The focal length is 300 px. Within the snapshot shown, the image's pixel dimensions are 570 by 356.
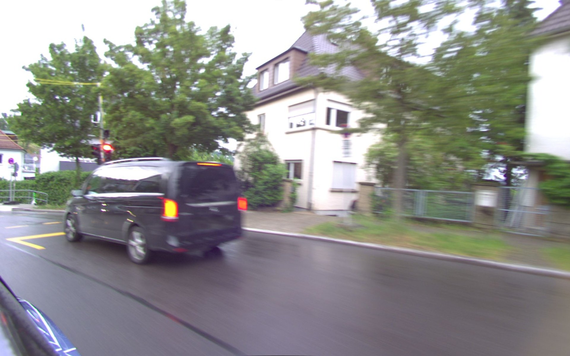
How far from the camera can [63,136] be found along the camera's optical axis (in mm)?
15034

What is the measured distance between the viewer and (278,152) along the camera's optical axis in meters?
17.5

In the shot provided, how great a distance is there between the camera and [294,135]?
16186mm

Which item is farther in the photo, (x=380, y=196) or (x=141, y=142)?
(x=141, y=142)

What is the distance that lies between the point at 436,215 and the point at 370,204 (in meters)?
2.31

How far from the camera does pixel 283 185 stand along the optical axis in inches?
540

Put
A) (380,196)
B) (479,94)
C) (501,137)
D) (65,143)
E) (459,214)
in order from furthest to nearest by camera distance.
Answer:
(65,143), (501,137), (380,196), (459,214), (479,94)

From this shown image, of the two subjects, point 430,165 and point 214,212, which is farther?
point 430,165

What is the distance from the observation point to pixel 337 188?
610 inches

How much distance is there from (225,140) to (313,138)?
4858mm

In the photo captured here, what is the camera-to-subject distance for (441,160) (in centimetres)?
1179

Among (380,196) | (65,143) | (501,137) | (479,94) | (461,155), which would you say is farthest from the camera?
(65,143)

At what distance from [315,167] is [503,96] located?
8.51 metres

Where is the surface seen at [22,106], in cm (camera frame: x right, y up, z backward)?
(-1253, 334, -1439)

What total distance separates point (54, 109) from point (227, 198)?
16.4 meters

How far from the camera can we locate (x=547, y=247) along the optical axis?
6.95m

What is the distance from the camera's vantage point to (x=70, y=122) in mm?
15245

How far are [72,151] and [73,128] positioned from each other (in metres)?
1.31

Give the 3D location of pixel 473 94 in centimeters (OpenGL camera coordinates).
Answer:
(454, 189, -698)

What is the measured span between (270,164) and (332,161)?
3.20m

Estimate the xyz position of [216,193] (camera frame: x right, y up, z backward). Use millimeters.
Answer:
(-1173, -300, -5432)

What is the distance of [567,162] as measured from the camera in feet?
26.6
